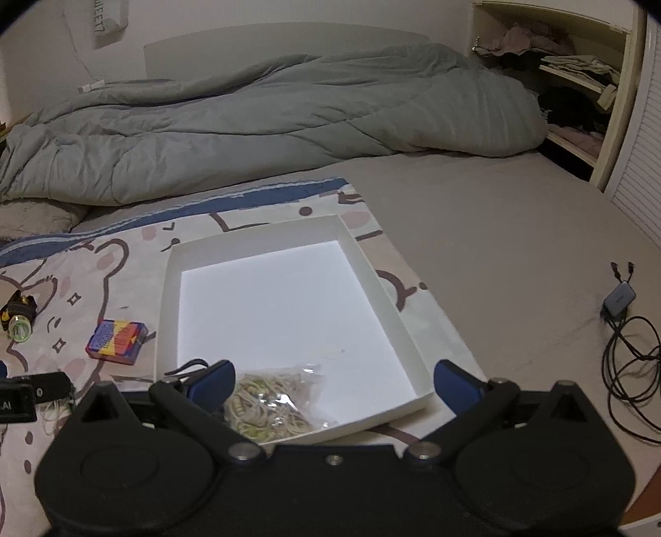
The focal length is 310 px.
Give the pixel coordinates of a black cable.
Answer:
(624,326)

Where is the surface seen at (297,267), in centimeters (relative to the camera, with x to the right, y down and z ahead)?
(-6.0, -2.9, 46.3)

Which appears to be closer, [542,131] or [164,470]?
[164,470]

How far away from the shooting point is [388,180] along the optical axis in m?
0.693

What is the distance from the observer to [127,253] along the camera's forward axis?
0.464m

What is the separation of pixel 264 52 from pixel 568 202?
116.1 cm

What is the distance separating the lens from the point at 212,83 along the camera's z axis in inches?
30.17

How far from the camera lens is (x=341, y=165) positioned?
2.436 feet

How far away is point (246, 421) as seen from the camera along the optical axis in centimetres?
26.7

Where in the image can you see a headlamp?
(18, 318)

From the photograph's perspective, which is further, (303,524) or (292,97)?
(292,97)

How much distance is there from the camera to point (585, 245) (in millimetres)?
546

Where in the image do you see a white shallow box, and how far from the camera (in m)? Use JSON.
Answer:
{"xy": [393, 316], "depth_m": 0.349}

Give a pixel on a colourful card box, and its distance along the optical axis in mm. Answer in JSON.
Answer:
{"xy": [117, 340], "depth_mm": 336}

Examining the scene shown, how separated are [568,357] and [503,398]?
414 millimetres

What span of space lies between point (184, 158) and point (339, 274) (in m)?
0.496

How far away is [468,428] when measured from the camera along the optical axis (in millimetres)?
62

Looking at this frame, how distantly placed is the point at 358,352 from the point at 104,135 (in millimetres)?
857

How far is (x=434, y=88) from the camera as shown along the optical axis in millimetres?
812

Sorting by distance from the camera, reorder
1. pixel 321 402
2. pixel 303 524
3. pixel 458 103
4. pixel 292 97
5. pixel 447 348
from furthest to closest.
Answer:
pixel 458 103
pixel 292 97
pixel 447 348
pixel 321 402
pixel 303 524

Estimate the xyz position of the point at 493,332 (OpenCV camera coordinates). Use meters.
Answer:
(0.221, 0.064, 0.393)
